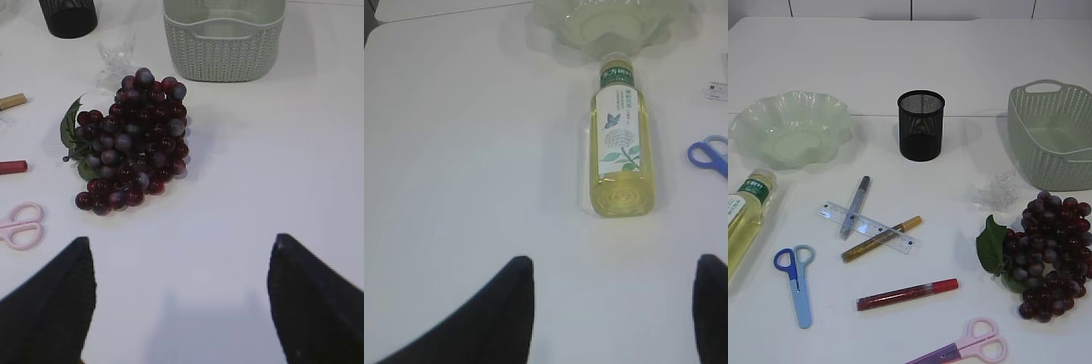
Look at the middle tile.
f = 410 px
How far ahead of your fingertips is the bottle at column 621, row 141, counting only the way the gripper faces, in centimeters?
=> 27.4 cm in the pointing direction.
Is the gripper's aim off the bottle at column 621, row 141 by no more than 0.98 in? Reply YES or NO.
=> NO
